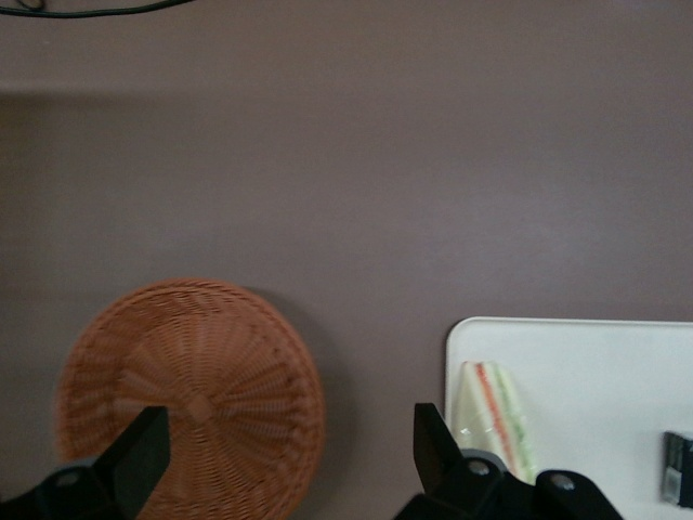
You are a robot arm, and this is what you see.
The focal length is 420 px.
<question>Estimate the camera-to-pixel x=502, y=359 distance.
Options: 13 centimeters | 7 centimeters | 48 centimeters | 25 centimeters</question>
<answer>48 centimeters</answer>
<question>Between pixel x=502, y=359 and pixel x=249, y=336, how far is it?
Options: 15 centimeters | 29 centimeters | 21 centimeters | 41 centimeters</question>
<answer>29 centimeters</answer>
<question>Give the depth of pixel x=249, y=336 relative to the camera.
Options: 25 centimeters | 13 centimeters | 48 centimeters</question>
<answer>48 centimeters</answer>
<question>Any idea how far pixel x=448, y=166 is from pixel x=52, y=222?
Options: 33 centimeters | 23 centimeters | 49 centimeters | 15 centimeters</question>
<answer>49 centimeters</answer>
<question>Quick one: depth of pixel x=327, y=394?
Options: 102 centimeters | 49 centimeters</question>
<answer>49 centimeters</answer>
